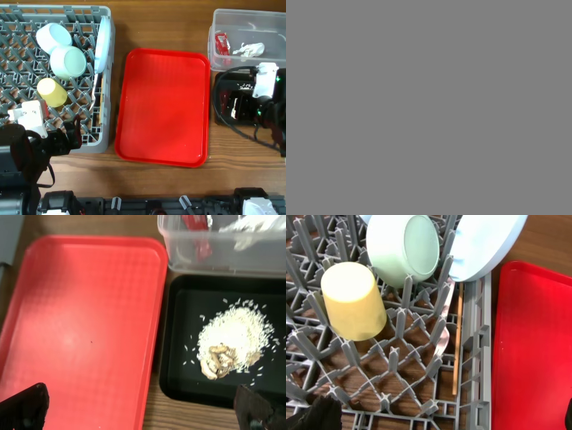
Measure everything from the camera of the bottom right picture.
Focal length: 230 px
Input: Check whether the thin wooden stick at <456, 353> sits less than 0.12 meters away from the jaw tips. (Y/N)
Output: N
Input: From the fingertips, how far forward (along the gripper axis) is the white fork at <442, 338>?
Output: approx. 0.238 meters
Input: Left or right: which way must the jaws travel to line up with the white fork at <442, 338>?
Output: left
